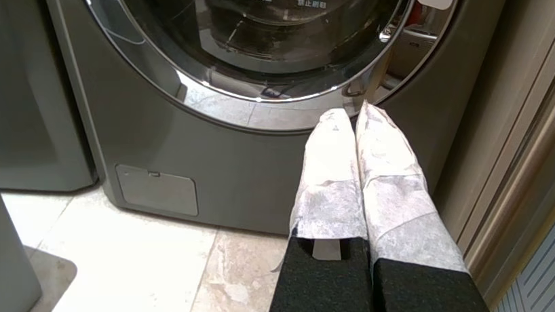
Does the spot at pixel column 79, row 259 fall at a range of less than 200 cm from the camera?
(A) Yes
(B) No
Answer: (A) Yes
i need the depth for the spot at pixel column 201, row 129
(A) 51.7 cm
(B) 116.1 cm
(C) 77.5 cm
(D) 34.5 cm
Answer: (C) 77.5 cm
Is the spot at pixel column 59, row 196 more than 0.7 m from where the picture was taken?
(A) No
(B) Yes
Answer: (B) Yes
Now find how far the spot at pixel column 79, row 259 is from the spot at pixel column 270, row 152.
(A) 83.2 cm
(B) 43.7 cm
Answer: (B) 43.7 cm
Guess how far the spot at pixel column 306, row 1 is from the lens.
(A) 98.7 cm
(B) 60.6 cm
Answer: (B) 60.6 cm
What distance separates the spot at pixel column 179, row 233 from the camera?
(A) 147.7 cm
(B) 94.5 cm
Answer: (B) 94.5 cm
